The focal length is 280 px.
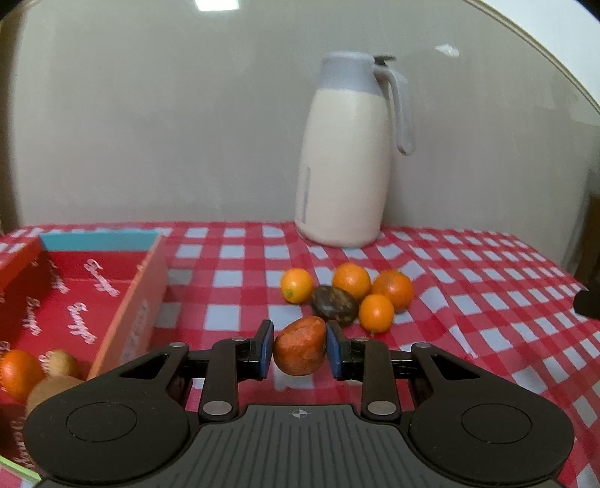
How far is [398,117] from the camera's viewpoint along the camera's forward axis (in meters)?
0.271

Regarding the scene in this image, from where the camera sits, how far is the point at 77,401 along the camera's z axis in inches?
1.96

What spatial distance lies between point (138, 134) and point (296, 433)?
19.54 inches

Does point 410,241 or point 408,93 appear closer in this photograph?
point 408,93

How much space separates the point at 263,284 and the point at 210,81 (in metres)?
0.338

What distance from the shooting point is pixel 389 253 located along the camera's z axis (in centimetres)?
37.6

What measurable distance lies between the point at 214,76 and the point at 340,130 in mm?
237

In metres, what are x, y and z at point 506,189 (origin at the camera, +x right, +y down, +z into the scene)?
(0.499, -0.169, 0.524)

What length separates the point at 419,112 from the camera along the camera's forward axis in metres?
0.429

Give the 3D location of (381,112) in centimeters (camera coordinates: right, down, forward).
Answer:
(10.1, -18.0, 30.1)

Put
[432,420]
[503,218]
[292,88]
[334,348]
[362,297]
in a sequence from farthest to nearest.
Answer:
1. [503,218]
2. [292,88]
3. [362,297]
4. [334,348]
5. [432,420]

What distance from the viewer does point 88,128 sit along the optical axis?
0.356m

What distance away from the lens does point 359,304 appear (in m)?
0.259

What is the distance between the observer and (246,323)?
0.233 metres

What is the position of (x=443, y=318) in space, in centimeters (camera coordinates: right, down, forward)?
(13.8, 5.6, 23.9)

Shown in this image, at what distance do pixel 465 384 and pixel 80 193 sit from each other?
0.599 metres

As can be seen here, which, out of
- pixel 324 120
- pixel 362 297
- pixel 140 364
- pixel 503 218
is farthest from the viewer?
pixel 503 218

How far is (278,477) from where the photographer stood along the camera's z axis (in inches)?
1.58

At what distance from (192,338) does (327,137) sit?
268 mm

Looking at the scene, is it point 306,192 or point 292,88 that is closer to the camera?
point 306,192

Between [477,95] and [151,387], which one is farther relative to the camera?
[477,95]

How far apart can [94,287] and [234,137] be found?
1.021 ft

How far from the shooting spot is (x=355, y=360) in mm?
100
